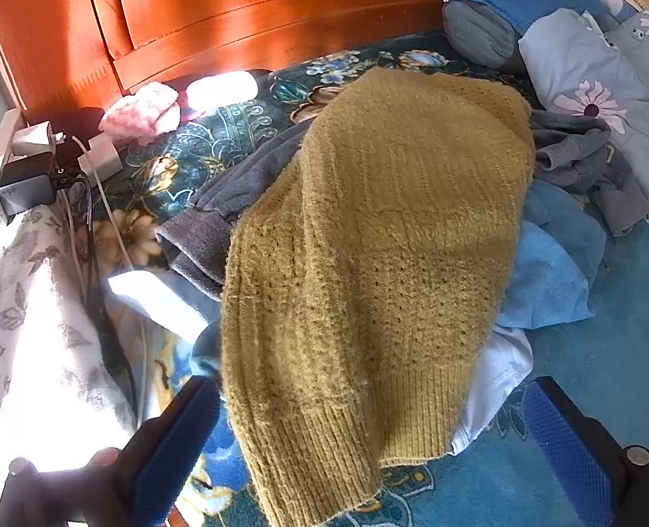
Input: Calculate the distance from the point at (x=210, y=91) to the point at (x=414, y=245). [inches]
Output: 14.3 inches
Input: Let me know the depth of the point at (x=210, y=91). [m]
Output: 0.429 metres
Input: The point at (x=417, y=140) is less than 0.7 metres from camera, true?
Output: yep
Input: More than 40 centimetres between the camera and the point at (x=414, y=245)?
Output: nope
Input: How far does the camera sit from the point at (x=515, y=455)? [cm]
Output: 22.8 centimetres
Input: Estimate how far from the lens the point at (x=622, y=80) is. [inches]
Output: 15.9 inches
